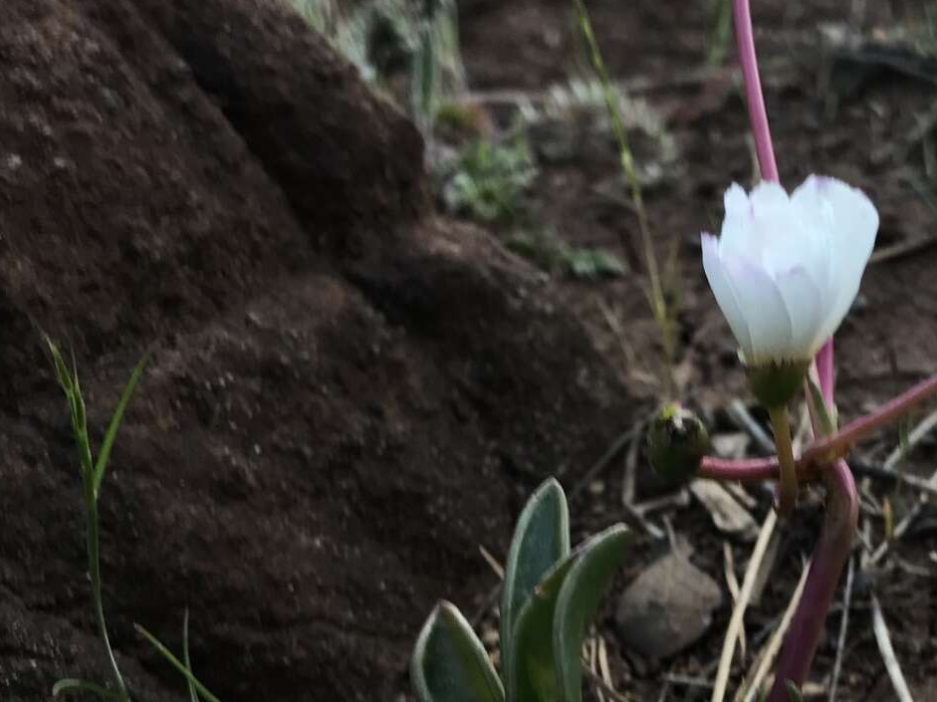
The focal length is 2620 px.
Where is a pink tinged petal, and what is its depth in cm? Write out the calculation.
Location: (725, 291)
Opposite edges: (705, 233), (748, 350)
Apparent size = sqrt((748 - 705)^2 + (350 - 233)^2) = 125 px
Actual size ≈ 1.1 cm
Depth = focal length * actual size / apparent size = 2620 * 1.1 / 125 = 23.1 cm
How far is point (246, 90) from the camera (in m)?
0.32
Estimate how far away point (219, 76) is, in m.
0.32
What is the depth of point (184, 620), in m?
0.30
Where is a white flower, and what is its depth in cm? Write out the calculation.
Location: (789, 268)
Opposite edges: (758, 368), (819, 176)
Apparent size = sqrt((819 - 758)^2 + (368 - 176)^2) = 201 px
Actual size ≈ 1.7 cm
Depth = focal length * actual size / apparent size = 2620 * 1.7 / 201 = 22.2 cm
